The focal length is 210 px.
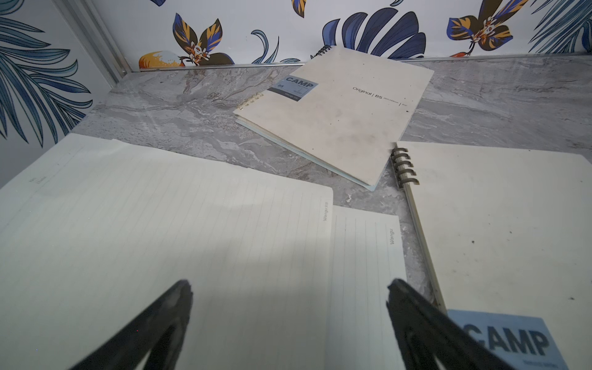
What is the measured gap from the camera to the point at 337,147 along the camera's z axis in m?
0.23

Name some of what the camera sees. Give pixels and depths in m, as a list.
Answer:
- smaller page [365, 256]: 0.157 m

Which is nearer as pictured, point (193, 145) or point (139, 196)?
point (139, 196)

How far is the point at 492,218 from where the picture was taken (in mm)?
173

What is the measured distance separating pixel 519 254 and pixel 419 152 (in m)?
0.11

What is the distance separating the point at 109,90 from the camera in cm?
35.7

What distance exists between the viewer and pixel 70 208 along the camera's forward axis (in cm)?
18.6

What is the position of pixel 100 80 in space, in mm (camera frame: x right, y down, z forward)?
(-321, -148, 346)

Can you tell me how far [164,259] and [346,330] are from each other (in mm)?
137

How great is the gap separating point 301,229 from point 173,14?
16.73 inches

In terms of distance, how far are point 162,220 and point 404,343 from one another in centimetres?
18.5

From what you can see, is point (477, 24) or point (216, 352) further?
point (477, 24)

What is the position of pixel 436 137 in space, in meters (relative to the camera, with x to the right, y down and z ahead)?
(0.170, -0.042, 0.242)

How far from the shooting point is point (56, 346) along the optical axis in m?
0.13

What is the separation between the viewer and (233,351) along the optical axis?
0.12 m

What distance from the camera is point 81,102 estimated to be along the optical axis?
0.32 meters

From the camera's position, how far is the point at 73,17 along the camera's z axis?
31.0 centimetres

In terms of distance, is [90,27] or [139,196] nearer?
[139,196]
